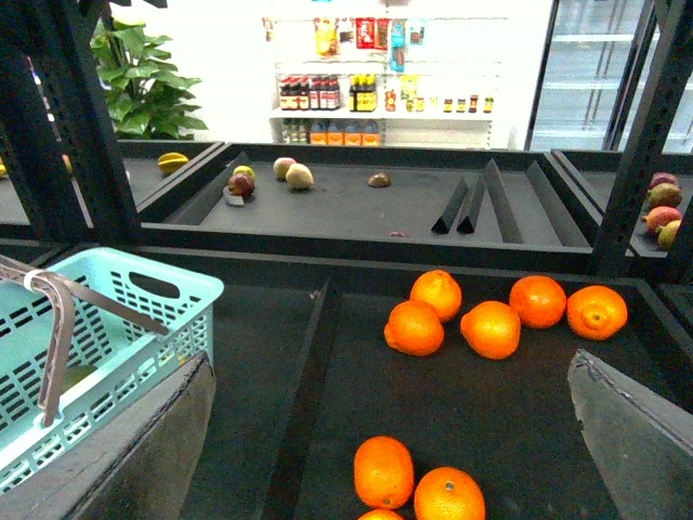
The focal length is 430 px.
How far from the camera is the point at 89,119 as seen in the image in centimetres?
82.8

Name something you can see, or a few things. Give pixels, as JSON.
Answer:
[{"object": "basket", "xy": [120, 314]}]

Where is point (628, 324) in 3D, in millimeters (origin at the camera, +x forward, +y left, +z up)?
(754, -496, -104)

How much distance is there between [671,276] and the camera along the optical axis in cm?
79.4

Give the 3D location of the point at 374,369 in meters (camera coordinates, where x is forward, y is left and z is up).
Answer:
(0.687, -0.043, -0.166)

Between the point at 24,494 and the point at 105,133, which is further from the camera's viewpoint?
the point at 105,133

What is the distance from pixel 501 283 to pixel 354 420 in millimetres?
379

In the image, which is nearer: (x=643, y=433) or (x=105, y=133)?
(x=643, y=433)

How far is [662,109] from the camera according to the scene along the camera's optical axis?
0.649m

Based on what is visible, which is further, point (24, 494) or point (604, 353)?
point (604, 353)

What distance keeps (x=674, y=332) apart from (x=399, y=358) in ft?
1.386

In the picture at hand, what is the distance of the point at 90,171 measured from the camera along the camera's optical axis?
33.84 inches

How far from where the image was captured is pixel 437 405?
62.3 cm

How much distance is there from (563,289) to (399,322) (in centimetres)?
31.8

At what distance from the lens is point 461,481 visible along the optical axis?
464 mm

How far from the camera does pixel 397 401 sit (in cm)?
63.4

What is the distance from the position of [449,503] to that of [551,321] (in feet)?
1.322

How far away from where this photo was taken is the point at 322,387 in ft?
2.166
